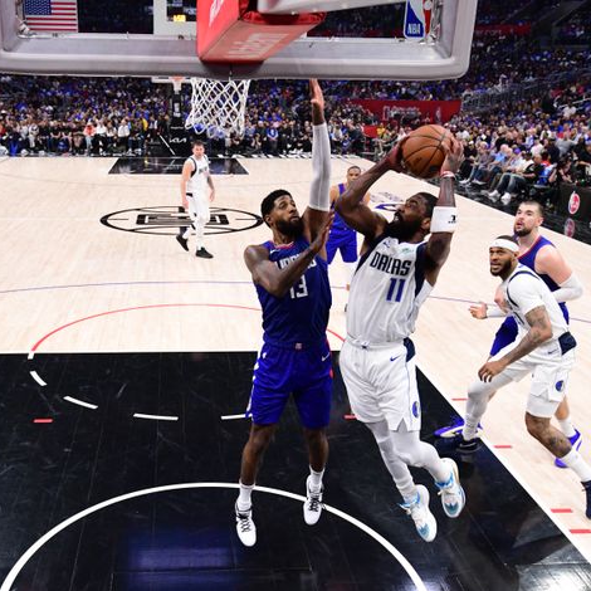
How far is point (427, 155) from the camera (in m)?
3.277
